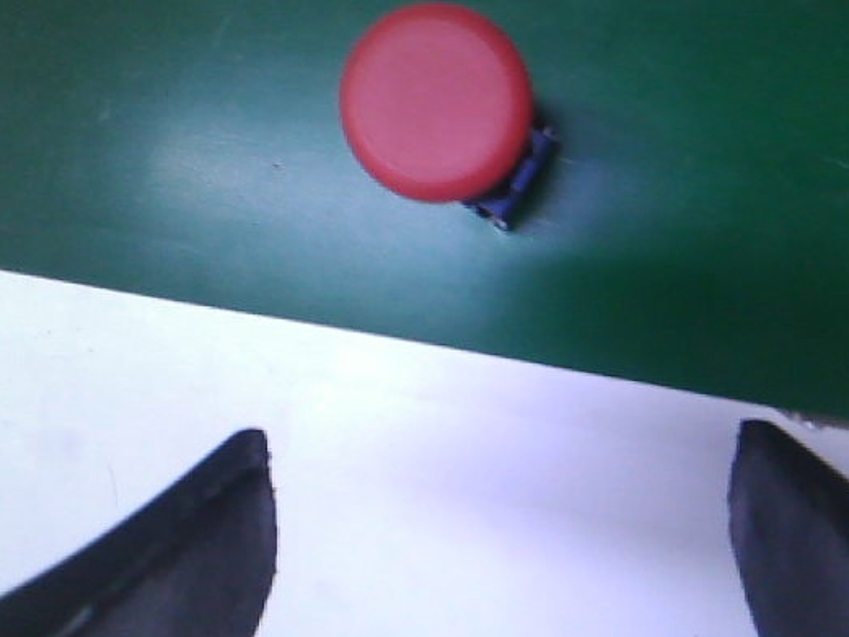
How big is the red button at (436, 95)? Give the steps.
Actual size ≈ 3.6 cm
Edge pixels: (436, 4), (436, 201)
Size in pixels = 201 - 4 = 197 px
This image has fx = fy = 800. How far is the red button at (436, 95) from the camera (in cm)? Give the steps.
Depth = focal length × actual size / size in pixels = 800 × 3.6 / 197 = 14.6 cm
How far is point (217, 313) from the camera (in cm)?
31.0
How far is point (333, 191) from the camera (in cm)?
23.4
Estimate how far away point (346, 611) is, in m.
0.305
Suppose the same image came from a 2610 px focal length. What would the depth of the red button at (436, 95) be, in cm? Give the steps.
Depth = focal length × actual size / size in pixels = 2610 × 3.6 / 197 = 47.7 cm
